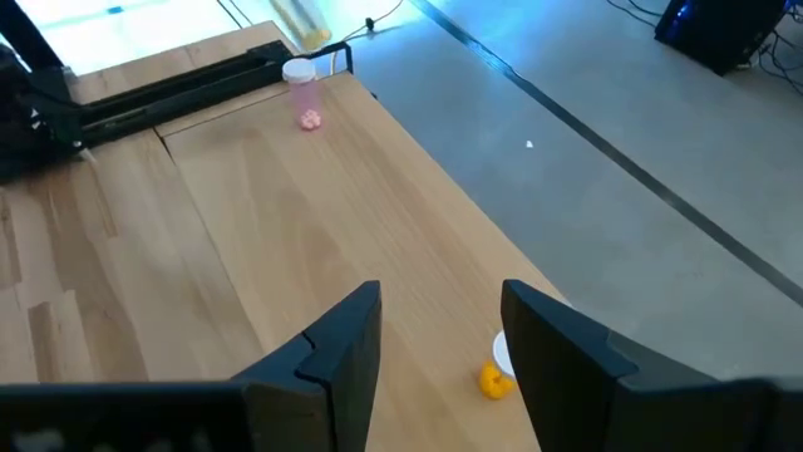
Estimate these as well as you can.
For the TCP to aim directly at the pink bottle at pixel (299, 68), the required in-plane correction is ten centimetres left and six centimetres up.
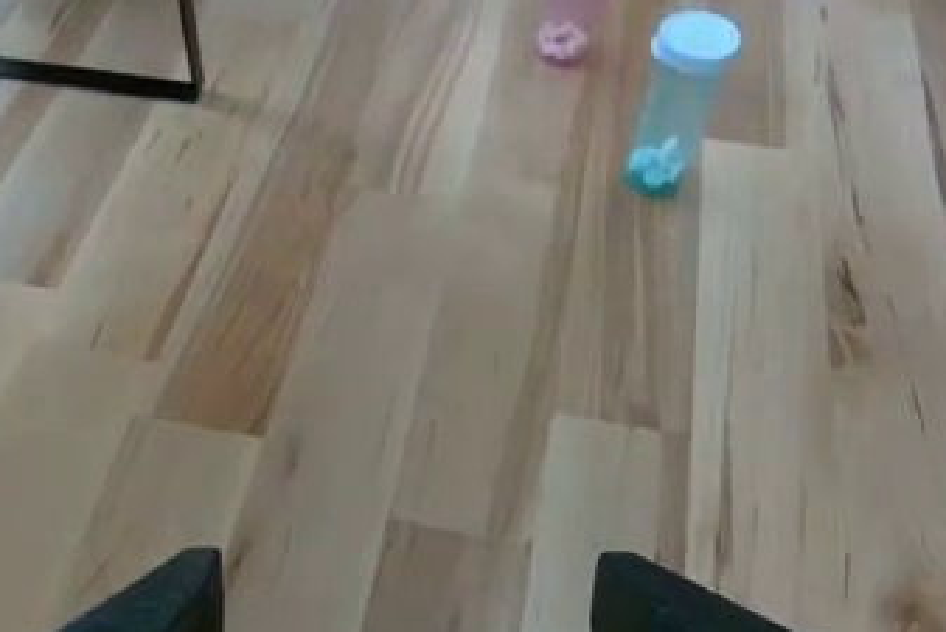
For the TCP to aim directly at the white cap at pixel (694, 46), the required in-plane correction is ten centimetres right and eight centimetres up.
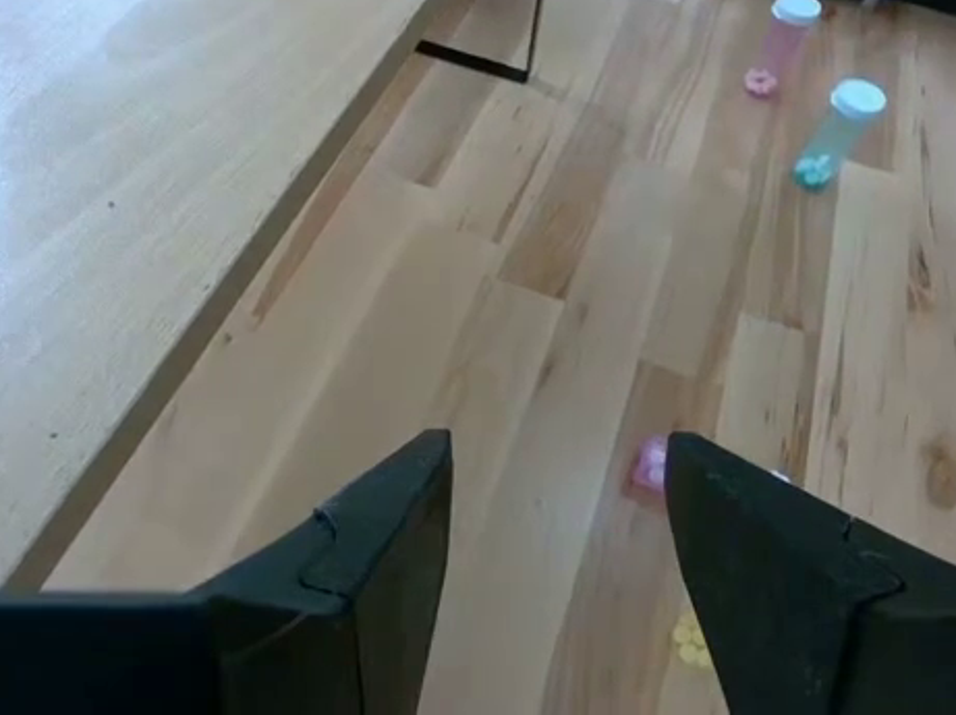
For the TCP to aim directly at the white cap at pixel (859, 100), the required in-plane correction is eighteen centimetres right and six centimetres up.
